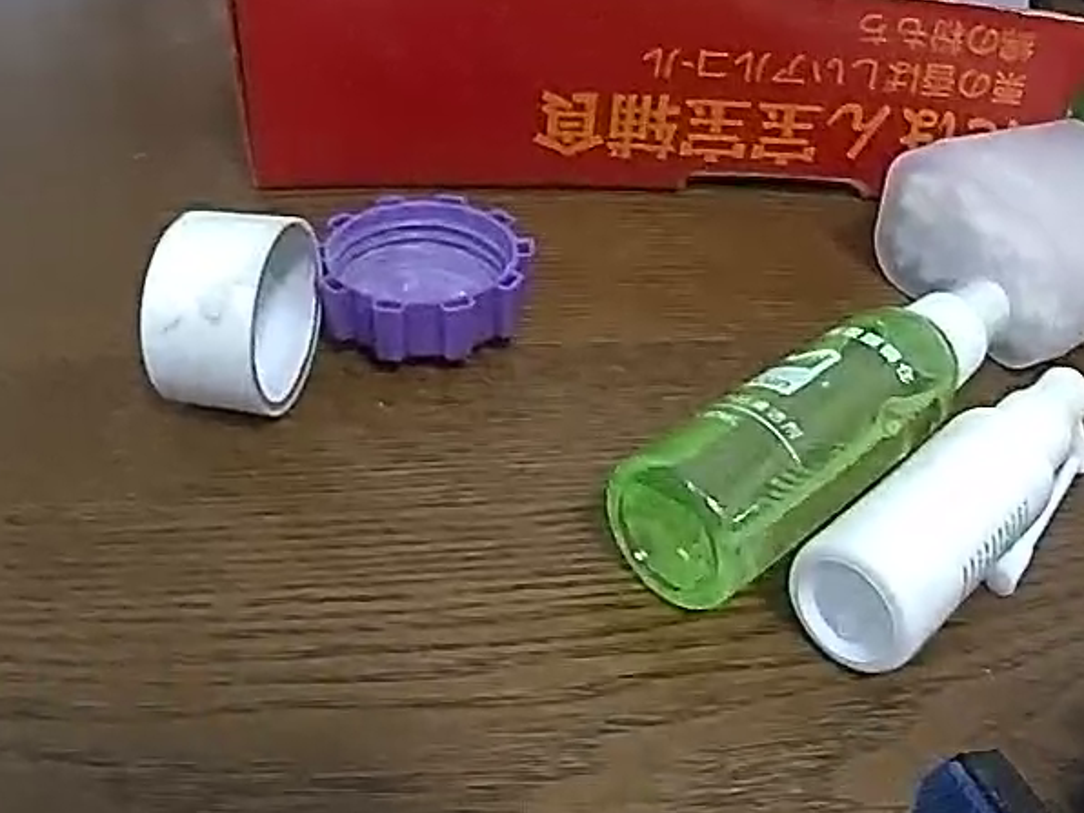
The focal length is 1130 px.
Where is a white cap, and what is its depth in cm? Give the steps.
Location: (237, 286)
Edge pixels: (223, 408), (238, 212)
Size in pixels = sqrt((238 - 223)**2 + (408 - 212)**2) = 197 px
Actual size ~ 4.1 cm
Distance from the camera = focal length * actual size / size in pixels = 1130 * 4.1 / 197 = 23.5 cm
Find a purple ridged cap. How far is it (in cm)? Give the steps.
Location: (419, 277)
Edge pixels: (322, 279), (528, 279)
Size in pixels = 528 - 322 = 206 px
Actual size ~ 4.7 cm
Distance from the camera = focal length * actual size / size in pixels = 1130 * 4.7 / 206 = 25.8 cm
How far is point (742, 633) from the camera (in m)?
0.20
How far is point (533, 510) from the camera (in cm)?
22.8
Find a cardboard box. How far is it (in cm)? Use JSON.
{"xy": [439, 15], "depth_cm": 29.3}
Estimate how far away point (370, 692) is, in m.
0.19
